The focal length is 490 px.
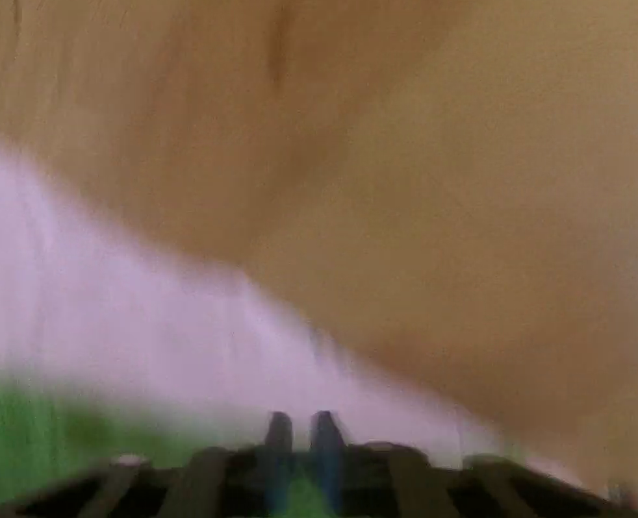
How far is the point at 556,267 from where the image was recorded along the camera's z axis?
0.738 feet

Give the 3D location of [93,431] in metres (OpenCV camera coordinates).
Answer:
(-0.088, 0.066, 0.168)

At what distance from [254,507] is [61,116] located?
19.3 centimetres

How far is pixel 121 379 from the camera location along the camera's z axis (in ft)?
0.628

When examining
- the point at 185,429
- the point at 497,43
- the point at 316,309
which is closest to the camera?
the point at 497,43

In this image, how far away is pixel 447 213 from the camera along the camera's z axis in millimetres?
218

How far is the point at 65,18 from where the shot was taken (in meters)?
0.169

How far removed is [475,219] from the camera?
8.54 inches

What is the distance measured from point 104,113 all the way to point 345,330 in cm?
17.1

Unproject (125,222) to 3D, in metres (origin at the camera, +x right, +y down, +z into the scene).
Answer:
(-0.098, -0.020, 0.234)

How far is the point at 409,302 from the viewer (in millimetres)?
255

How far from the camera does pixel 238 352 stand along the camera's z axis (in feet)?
0.796

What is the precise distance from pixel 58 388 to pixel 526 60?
0.737 ft

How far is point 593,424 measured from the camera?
11.70 inches

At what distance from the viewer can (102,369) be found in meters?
0.188

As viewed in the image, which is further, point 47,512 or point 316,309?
point 316,309

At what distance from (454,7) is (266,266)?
15.3cm

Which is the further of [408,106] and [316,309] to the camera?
[316,309]

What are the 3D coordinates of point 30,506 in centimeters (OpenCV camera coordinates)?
(-5.0, 4.2, 6.5)

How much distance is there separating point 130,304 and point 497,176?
0.178 meters

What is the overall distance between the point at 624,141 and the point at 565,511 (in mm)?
169

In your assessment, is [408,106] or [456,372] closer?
[408,106]

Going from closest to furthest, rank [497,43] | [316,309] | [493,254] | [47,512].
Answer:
1. [47,512]
2. [497,43]
3. [493,254]
4. [316,309]
